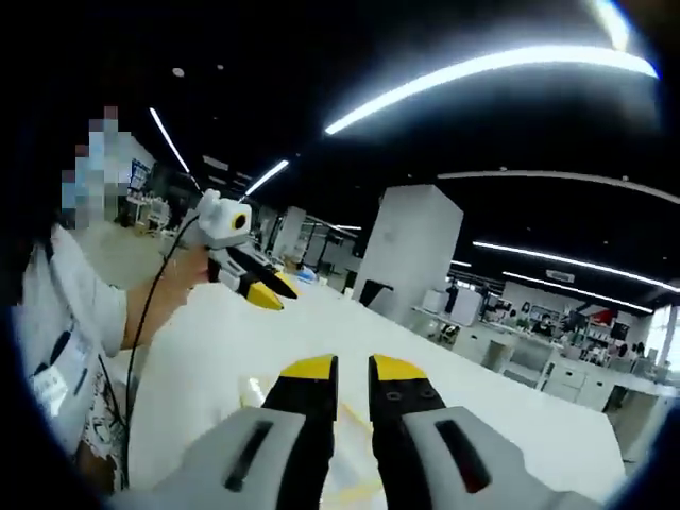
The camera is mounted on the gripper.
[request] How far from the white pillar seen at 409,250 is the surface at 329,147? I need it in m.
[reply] 2.06 m.
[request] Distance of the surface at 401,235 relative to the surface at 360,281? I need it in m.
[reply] 1.06 m.
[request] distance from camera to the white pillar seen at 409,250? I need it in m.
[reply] 3.28 m.
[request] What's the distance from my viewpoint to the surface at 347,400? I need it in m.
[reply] 0.39 m.
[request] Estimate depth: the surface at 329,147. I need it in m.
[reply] 3.28 m.
